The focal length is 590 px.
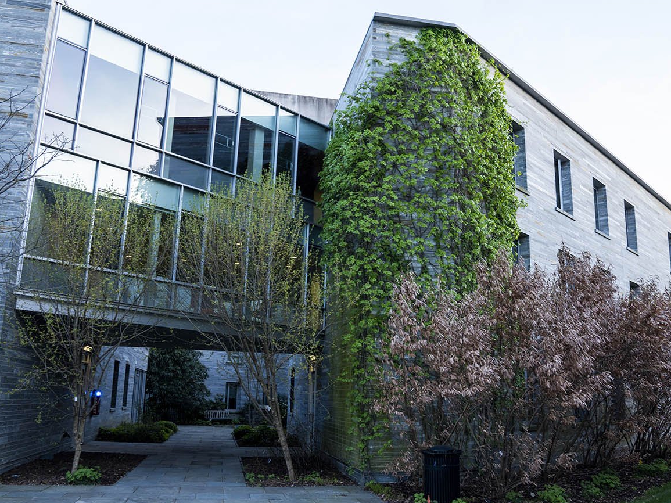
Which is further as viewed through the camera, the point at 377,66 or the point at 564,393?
the point at 377,66

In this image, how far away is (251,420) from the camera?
27.5 meters

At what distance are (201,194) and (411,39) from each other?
5.62 meters

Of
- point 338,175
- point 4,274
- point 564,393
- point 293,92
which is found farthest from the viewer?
point 293,92

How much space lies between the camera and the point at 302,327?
11262 millimetres

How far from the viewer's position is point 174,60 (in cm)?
1301

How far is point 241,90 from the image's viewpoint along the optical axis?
548 inches

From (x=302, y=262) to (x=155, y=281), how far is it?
3108mm

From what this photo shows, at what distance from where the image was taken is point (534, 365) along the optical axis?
8.28 m

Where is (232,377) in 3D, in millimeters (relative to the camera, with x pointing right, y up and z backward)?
(-5152, -6329, -30332)

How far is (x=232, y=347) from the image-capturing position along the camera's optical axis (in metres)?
11.9

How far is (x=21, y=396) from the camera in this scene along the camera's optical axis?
36.2ft

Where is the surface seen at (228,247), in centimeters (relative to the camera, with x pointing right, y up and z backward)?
(-199, 9, -1120)

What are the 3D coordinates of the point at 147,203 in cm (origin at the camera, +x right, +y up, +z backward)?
(-373, 96, -1198)

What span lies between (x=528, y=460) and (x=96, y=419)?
1465 cm

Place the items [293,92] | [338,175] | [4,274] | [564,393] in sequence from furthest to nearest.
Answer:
[293,92]
[338,175]
[4,274]
[564,393]

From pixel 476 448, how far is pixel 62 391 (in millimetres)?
9150

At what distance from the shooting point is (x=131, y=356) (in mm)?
23717

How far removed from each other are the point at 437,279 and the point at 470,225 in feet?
4.31

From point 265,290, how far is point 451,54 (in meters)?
6.31

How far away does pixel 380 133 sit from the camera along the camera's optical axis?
458 inches

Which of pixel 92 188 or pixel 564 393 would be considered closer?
pixel 564 393

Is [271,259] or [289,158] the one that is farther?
[289,158]
